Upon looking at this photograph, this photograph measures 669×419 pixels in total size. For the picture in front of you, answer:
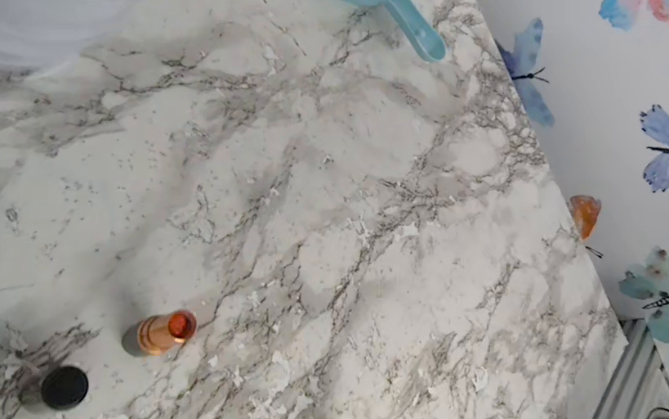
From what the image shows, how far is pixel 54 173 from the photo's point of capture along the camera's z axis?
348 millimetres

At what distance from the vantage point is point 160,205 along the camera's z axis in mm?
378

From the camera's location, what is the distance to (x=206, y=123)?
412 millimetres

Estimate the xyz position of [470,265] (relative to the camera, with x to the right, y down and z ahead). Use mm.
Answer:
(144, 55, 552)

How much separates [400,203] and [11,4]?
33.0 cm

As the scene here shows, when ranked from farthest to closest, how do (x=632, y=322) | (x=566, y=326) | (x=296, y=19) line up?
1. (x=632, y=322)
2. (x=566, y=326)
3. (x=296, y=19)

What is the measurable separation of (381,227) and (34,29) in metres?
0.292

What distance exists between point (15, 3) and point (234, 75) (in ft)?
0.613

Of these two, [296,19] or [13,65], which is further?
[296,19]

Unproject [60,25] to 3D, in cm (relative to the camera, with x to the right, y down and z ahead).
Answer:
(-12.3, -8.0, 27.9)

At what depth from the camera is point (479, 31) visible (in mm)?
665

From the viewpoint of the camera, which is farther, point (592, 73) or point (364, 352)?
point (592, 73)

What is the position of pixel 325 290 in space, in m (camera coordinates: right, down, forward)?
(-0.003, 0.060, 0.438)

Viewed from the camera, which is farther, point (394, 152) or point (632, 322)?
point (632, 322)

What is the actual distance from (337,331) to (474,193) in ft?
0.775

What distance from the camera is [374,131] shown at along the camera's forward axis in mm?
512

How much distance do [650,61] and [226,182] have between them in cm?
53.4

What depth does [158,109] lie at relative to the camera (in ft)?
1.295

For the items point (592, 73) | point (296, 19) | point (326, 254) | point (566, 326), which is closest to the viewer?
point (326, 254)

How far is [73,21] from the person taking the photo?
0.279 metres

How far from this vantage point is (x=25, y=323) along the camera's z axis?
0.322 m

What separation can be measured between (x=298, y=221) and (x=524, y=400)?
309mm

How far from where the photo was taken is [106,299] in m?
0.347
